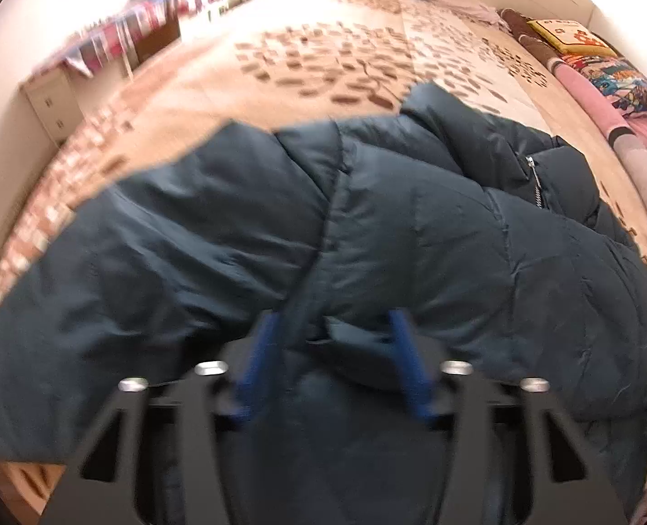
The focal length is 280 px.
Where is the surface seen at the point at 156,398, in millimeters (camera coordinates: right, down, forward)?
(-50, 41, 65)

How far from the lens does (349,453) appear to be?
0.332 ft

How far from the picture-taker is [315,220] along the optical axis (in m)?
0.149

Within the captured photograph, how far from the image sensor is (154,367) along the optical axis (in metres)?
0.100

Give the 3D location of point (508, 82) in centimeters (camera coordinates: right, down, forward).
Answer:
(35.9, -34.8, 36.4)

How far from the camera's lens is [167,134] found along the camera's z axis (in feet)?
0.740

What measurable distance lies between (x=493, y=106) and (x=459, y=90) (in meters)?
0.056

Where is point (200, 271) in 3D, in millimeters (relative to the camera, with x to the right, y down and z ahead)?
(-58, 4, 121)

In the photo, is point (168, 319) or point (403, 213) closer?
point (168, 319)

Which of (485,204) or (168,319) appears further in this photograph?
(485,204)

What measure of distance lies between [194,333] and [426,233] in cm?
11.8

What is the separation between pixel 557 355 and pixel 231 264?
19.2 centimetres

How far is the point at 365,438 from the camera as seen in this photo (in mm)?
105

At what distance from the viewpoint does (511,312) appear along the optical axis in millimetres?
118

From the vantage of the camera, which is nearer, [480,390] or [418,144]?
[480,390]

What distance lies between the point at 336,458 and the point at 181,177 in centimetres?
17.7

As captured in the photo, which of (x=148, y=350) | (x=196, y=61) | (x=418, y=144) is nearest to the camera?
(x=148, y=350)

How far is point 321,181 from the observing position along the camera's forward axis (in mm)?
164

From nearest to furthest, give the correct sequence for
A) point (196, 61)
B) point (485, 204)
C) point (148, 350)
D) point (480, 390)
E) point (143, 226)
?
1. point (480, 390)
2. point (148, 350)
3. point (143, 226)
4. point (485, 204)
5. point (196, 61)

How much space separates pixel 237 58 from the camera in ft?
1.012

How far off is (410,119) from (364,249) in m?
0.145

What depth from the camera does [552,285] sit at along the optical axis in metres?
0.130
